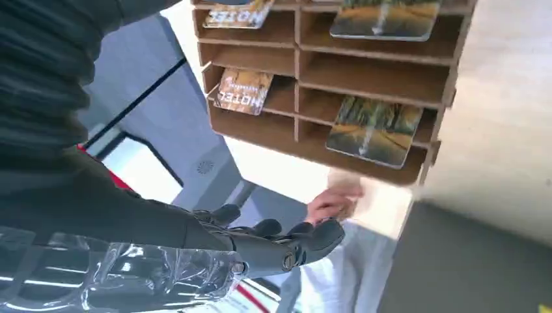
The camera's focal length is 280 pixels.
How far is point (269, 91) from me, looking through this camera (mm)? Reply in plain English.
The z-distance from the camera to point (269, 91) is 235 millimetres.
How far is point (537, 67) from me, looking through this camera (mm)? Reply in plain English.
The z-distance from the camera to point (537, 67) is 216 millimetres.
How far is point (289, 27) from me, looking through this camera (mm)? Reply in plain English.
The z-distance from the camera to point (289, 27) is 203 millimetres.
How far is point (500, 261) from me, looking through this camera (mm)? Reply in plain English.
The z-distance from the camera to point (500, 261) is 342 millimetres.
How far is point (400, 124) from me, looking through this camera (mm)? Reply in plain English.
The z-distance from the camera to point (400, 124) is 182 millimetres.
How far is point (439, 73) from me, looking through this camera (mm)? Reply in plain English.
The z-distance from the camera to point (439, 73) is 176 millimetres.
